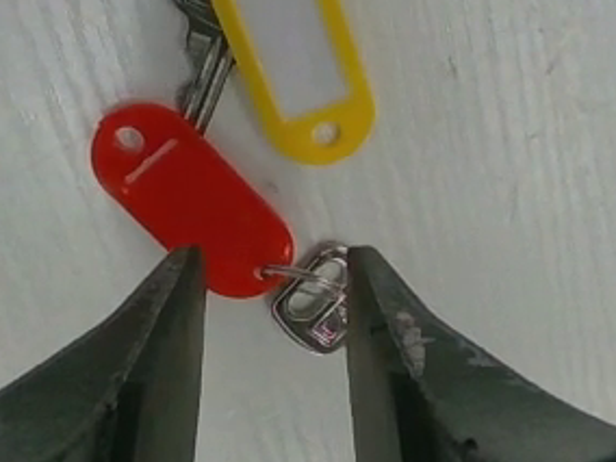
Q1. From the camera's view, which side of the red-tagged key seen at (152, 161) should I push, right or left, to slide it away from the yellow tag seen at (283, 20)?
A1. right

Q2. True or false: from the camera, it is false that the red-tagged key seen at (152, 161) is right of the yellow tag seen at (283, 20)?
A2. true

